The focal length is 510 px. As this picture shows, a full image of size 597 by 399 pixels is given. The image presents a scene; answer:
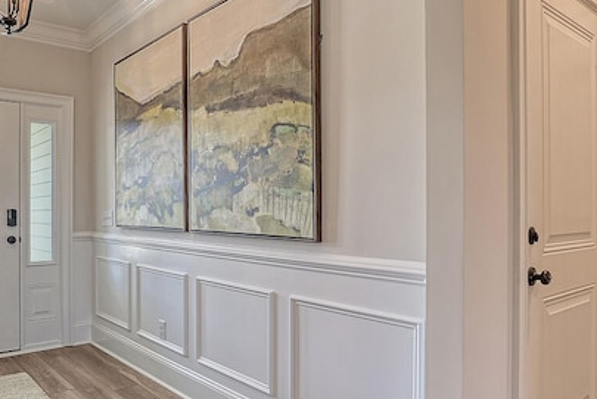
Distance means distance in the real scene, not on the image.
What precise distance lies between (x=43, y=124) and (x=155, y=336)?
6.93ft

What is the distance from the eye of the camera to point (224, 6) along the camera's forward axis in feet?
9.26

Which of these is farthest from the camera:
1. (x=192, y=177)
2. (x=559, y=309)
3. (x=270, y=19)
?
(x=192, y=177)

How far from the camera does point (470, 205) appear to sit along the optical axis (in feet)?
5.36

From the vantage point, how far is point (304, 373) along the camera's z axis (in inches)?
93.0

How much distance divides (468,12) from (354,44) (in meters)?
0.61

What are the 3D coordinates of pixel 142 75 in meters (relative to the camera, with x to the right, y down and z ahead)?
(-1.12, -0.88, 3.57)

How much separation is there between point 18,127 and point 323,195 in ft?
9.85

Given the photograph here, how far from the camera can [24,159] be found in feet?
13.1

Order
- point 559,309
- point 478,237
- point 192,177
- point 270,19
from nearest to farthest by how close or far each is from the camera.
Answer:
1. point 478,237
2. point 559,309
3. point 270,19
4. point 192,177

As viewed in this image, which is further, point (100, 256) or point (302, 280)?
point (100, 256)

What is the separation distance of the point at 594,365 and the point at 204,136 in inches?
87.7

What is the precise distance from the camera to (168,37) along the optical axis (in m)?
3.29

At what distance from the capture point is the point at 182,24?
3.18 meters

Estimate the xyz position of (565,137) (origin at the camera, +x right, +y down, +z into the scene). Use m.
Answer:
(1.03, -0.24, 2.16)

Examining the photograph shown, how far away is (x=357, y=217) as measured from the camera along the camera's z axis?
7.06 ft

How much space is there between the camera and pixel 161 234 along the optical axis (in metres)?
3.40

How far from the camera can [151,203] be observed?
342 centimetres

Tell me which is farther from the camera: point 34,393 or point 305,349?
point 34,393

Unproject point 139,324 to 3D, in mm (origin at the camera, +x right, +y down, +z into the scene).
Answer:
(-1175, 924, 3600)

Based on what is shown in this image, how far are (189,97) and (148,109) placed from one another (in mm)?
553

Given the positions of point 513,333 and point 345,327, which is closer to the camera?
point 513,333

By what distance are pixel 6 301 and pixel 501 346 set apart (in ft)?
12.2
